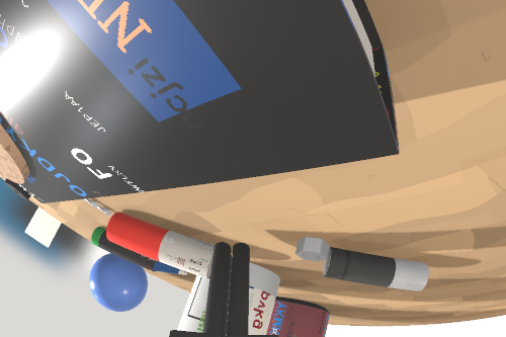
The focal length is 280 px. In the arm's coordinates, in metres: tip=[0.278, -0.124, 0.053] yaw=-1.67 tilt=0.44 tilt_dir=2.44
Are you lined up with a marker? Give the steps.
Marker: pixel (130, 255)
Where the gripper would land: (238, 233)
Gap right in the image ≈ -0.101 m
Gap up in the image ≈ -0.096 m
Image right, in the arm's axes = (cos(yaw), sin(yaw)) = (cos(-1.67), sin(-1.67)) = (-0.099, -0.995)
Image up, in the arm's axes = (-sin(yaw), cos(yaw)) = (0.995, -0.099)
Move = gap right × image right + gap up × image up = -0.101 × (-0.099, -0.995) + (-0.096) × (0.995, -0.099) = (-0.086, 0.110) m
Target = tip + move = (0.278, -0.124) + (-0.086, 0.110) = (0.192, -0.014) m
Distance to move = √((-0.086)² + 0.110²) = 0.140 m
Lined up (within 0.02 m)? 0.140 ≥ 0.02, so no
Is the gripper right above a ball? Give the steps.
Ball: pixel (117, 283)
Where the gripper would land: (238, 233)
Gap right in the image ≈ -0.136 m
Gap up in the image ≈ -0.162 m
Image right, in the arm's axes = (cos(yaw), sin(yaw)) = (cos(-1.67), sin(-1.67)) = (-0.099, -0.995)
Image up, in the arm's axes = (-sin(yaw), cos(yaw)) = (0.995, -0.099)
Move = gap right × image right + gap up × image up = -0.136 × (-0.099, -0.995) + (-0.162) × (0.995, -0.099) = (-0.148, 0.151) m
Target = tip + move = (0.278, -0.124) + (-0.148, 0.151) = (0.130, 0.027) m
Distance to move = √((-0.148)² + 0.151²) = 0.211 m
Lined up (within 0.02 m)? 0.211 ≥ 0.02, so no
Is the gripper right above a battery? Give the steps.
Battery: pixel (161, 244)
Where the gripper would land: (238, 233)
Gap right in the image ≈ -0.044 m
Gap up in the image ≈ -0.020 m
Image right, in the arm's axes = (cos(yaw), sin(yaw)) = (cos(-1.67), sin(-1.67)) = (-0.099, -0.995)
Image up, in the arm's axes = (-sin(yaw), cos(yaw)) = (0.995, -0.099)
Move = gap right × image right + gap up × image up = -0.044 × (-0.099, -0.995) + (-0.020) × (0.995, -0.099) = (-0.016, 0.046) m
Target = tip + move = (0.278, -0.124) + (-0.016, 0.046) = (0.262, -0.078) m
Distance to move = √((-0.016)² + 0.046²) = 0.049 m
Lined up (within 0.02 m)? 0.049 ≥ 0.02, so no
